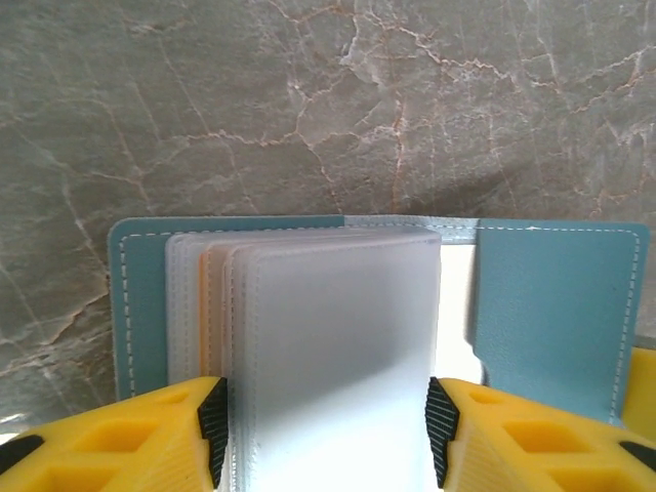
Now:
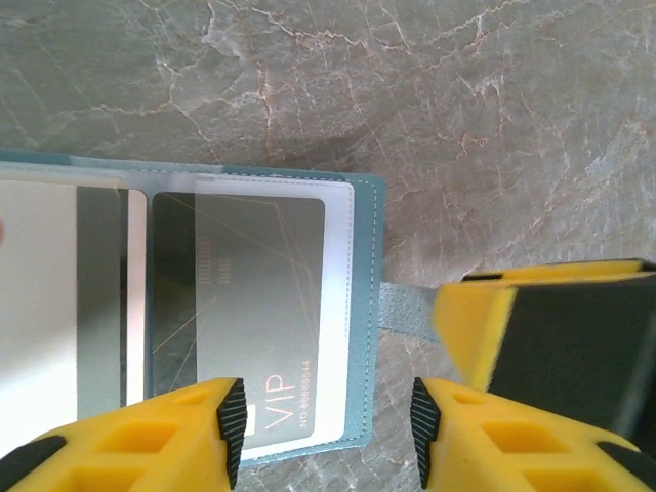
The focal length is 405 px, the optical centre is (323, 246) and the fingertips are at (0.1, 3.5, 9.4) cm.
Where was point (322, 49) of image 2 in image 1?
[467, 81]
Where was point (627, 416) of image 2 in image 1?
out of view
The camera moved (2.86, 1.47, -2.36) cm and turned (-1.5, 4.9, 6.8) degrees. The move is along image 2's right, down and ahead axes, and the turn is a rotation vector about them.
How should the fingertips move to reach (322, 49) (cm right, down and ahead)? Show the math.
In image 1: (467, 81)
Lens distortion: small
Without the rotation = (467, 81) rotated by (1.5, -4.9, -6.8) degrees = (410, 59)
Disparity in x = 410 - 322 = 88 px
Pixels from centre = 410 - 323 = 87 px
Depth = (focal length × move right - pixels from centre × move ahead) / disparity = (405 × 2.86 - 87 × (-2.36)) / 88 = (1158.3 - (-205.32)) / 88 = 1363.62 / 88 = 15.5 cm
Right of the camera = (x - centre x) × depth / focal length = (322 - 323) × 15.5 / 405 = 0.0 cm
Down from the camera = (y - centre y) × depth / focal length = (49 - 246) × 15.5 / 405 = -7.5 cm
Offset = (right, down, depth) - fingertips = (0.0, -7.5, 15.5) - (0.1, 3.5, 9.4) = (-0.1, -11.0, 6.1) cm
Would closing now pinch that exact spot? no
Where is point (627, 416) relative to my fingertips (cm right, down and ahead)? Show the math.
In image 1: out of view, so can't triangulate
Depth ≈ 9.6 cm
Right of the camera = (x - centre x) × depth / focal length = (627 - 323) × 9.6 / 405 = 7.2 cm
Down from the camera = (y - centre y) × depth / focal length = (416 - 246) × 9.6 / 405 = 4.0 cm
Offset = (right, down, depth) - fingertips = (7.2, 4.0, 9.6) - (0.1, 3.5, 9.4) = (7.1, 0.5, 0.2) cm
Would closing now pinch that exact spot? no
